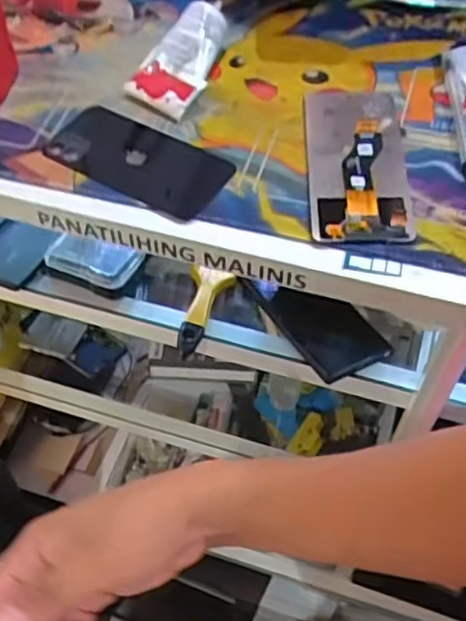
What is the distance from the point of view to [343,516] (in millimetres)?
374

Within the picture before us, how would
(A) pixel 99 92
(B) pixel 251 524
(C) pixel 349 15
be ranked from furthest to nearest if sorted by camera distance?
(C) pixel 349 15, (A) pixel 99 92, (B) pixel 251 524

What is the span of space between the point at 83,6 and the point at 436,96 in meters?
0.31

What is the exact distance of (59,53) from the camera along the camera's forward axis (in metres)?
0.57

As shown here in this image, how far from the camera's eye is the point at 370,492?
1.241ft

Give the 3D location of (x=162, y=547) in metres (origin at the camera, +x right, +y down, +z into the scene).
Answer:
(-0.037, 0.125, 0.328)

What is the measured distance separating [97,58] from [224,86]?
11.6 centimetres

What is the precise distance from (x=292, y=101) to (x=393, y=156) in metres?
0.09

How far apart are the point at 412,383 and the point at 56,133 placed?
377 millimetres

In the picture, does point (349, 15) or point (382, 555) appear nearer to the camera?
point (382, 555)

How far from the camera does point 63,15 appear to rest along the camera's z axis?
1.972ft

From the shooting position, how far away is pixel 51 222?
0.49 m

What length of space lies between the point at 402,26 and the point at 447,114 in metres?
0.11

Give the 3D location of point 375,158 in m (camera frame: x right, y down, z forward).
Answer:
(0.103, -0.107, 0.503)

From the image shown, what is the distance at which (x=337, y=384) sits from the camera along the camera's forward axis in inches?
24.81

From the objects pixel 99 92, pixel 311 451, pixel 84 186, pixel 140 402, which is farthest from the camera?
pixel 140 402

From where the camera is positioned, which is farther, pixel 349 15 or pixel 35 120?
pixel 349 15

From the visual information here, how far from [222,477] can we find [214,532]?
3.2cm

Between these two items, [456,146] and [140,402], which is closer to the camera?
[456,146]

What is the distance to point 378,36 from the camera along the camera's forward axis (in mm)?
585

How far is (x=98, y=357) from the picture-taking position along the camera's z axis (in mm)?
941

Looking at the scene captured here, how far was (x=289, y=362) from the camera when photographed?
0.64 meters

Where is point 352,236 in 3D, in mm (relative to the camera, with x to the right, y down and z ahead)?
(80, -47, 457)
